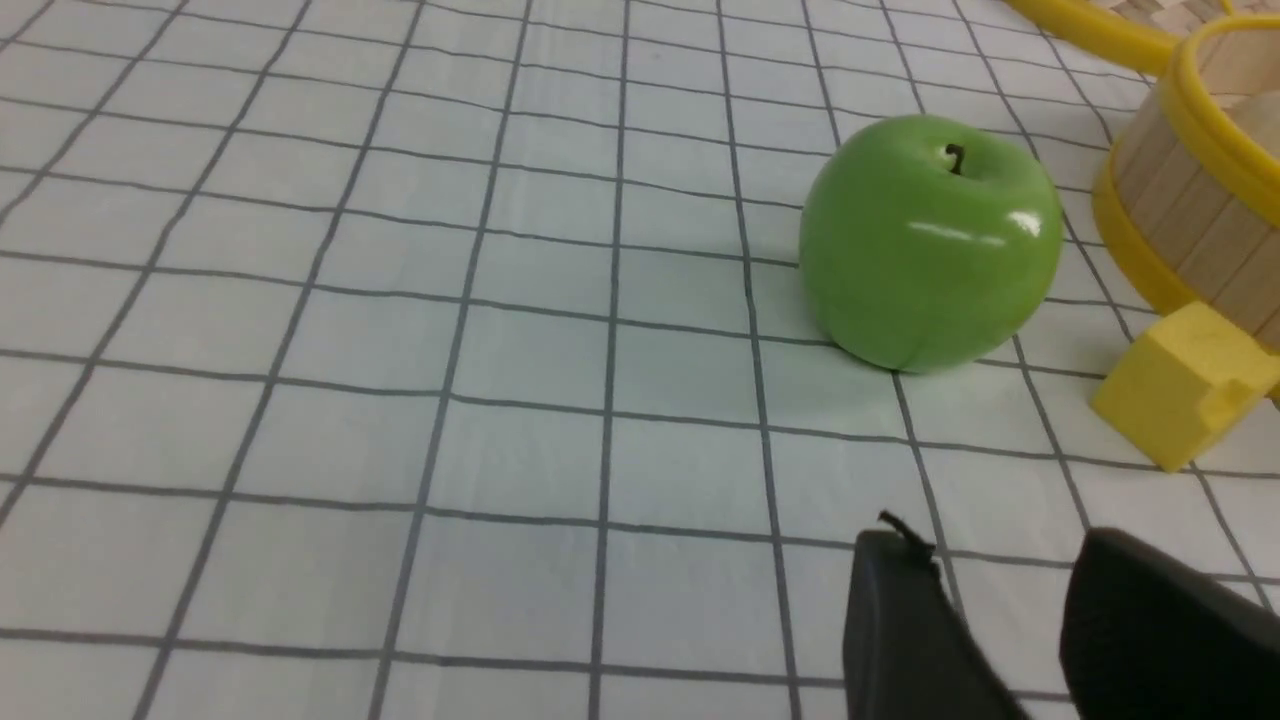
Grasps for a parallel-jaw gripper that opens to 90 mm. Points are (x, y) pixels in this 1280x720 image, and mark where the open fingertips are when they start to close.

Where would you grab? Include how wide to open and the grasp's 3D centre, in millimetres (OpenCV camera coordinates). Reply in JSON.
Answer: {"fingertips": [[790, 196], [1061, 305]], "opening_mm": 90, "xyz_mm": [88, -39, 288]}

